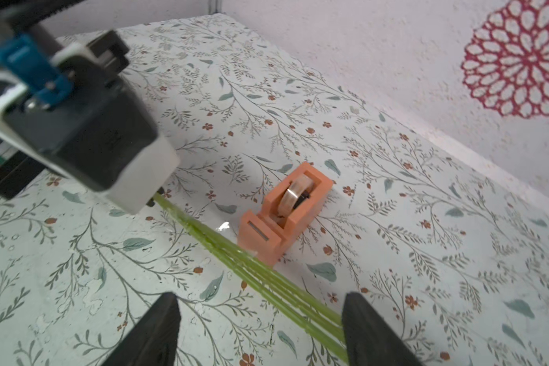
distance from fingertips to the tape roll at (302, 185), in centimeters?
approx 19.3 cm
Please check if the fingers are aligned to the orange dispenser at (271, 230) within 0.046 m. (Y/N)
N
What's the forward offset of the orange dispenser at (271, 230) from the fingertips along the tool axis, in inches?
About 5.4 in, forward only.
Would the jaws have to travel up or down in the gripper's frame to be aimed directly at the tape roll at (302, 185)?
For pointing at the tape roll at (302, 185), the required vertical shift in the gripper frame is down.
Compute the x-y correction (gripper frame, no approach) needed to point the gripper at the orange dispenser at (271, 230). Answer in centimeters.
Shift 0.7 cm to the right and 8.4 cm down.
